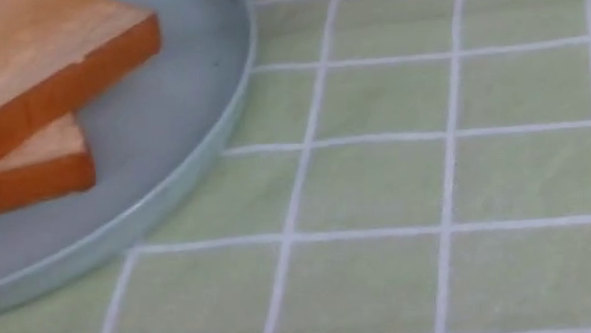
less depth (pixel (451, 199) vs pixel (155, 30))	Pixel (451, 199)
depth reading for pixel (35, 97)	32.8 cm
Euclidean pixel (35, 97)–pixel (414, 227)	12.6 cm
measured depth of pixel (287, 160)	33.0 cm
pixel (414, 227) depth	29.5 cm
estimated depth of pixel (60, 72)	33.3 cm
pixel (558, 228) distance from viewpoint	28.1 cm
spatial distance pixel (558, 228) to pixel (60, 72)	16.4 cm
